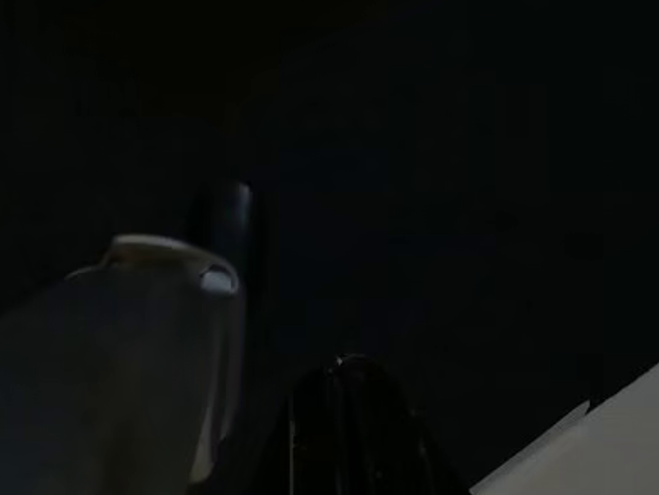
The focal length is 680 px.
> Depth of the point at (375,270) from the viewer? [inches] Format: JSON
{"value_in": 26.4}
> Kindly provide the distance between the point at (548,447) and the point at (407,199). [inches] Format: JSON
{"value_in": 11.3}
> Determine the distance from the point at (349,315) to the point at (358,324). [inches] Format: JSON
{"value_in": 0.5}
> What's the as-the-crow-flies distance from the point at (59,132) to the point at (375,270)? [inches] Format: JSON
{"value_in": 12.9}
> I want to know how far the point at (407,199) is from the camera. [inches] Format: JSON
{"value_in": 26.4}
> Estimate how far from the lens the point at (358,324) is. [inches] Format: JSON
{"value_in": 26.4}
